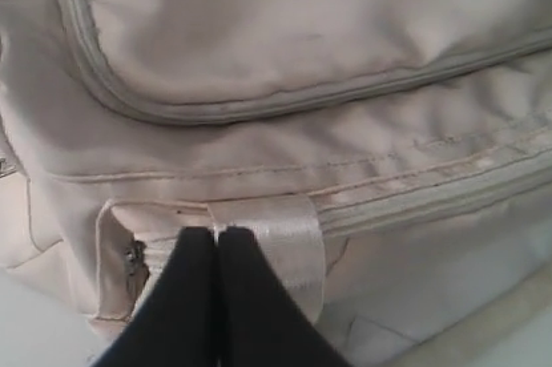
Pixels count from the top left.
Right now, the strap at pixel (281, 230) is 4 inches from the gripper tips.
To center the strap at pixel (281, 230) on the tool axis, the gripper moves 1 inch right and 2 inches down.
